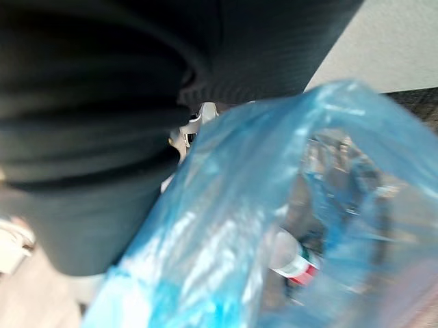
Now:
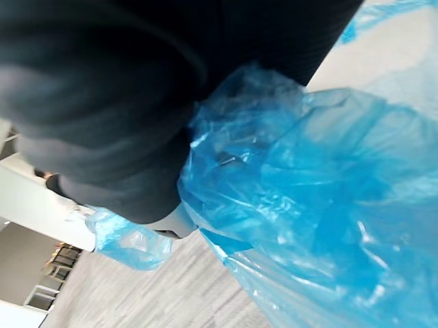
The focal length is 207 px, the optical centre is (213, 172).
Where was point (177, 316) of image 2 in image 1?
out of view
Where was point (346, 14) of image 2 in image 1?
on the gripper
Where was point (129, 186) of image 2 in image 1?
moved
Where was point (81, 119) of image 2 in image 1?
on the gripper
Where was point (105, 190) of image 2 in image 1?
moved
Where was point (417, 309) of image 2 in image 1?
out of view
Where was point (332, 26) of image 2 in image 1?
on the gripper
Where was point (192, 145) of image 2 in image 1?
moved
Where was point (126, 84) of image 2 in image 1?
on the gripper
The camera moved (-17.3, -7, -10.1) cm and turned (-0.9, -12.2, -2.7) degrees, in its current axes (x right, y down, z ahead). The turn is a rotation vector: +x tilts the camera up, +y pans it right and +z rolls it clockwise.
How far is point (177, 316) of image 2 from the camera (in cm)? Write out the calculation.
Same point in image 1: out of view, so can't triangulate
Estimated depth ≈ 97.2 cm
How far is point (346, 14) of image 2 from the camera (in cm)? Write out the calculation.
Same point in image 1: it moves with the camera, so can't triangulate
Estimated depth ≈ 7.8 cm
